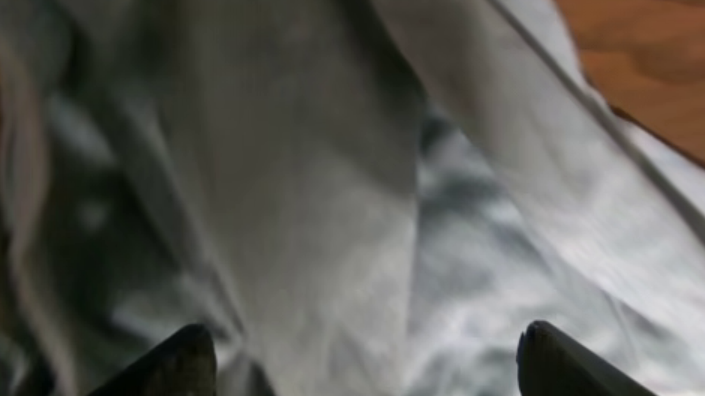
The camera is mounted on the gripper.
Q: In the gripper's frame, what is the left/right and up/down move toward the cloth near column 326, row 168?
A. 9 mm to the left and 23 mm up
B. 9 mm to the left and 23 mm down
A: A
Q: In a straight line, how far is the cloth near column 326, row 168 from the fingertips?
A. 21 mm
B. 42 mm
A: B
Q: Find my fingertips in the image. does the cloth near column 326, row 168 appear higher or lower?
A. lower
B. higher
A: B
